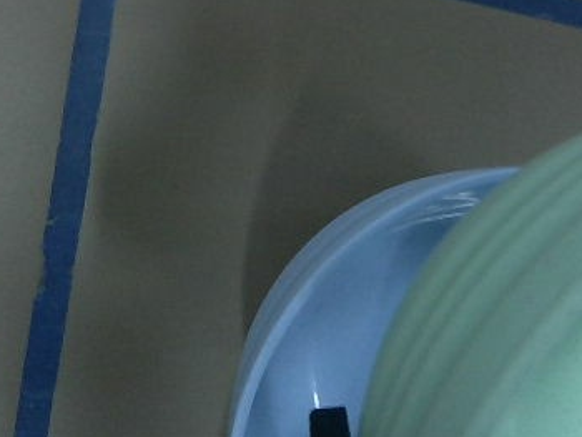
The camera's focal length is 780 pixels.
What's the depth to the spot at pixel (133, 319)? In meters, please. About 0.261 m.
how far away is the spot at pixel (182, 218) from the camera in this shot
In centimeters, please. About 25.5 cm.
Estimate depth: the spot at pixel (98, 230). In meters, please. About 0.251 m.
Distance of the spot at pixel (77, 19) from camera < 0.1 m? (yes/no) No.
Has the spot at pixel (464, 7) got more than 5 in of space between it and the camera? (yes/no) Yes.
